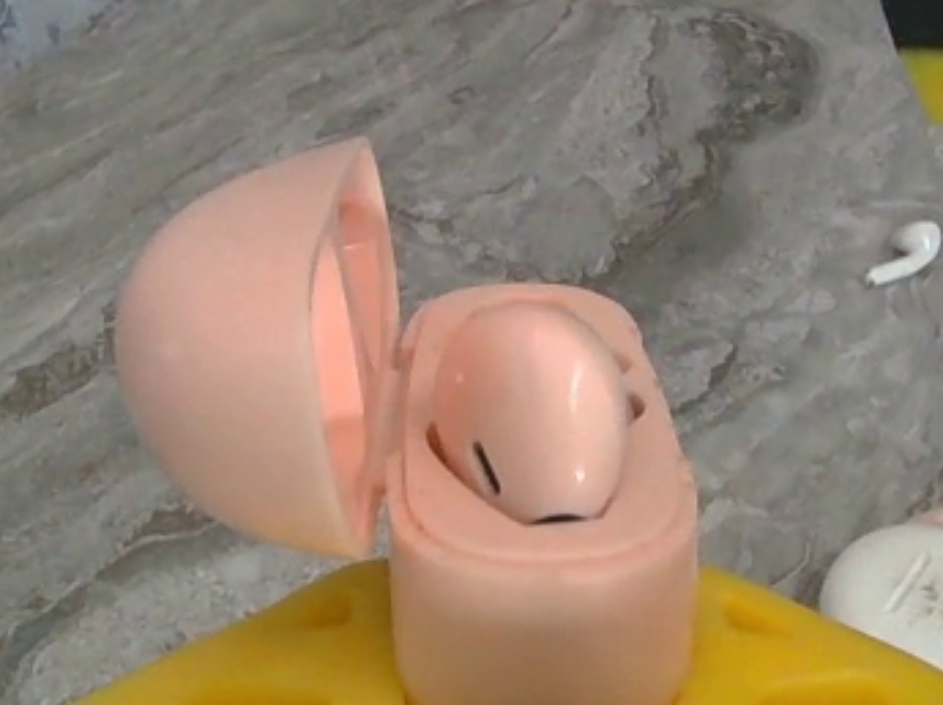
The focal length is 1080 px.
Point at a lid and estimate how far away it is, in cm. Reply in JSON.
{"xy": [255, 359], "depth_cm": 6.6}
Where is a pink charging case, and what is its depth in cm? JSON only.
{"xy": [534, 618], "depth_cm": 6.1}
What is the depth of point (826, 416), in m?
0.316
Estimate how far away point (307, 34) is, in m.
0.575
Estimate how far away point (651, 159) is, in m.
0.434
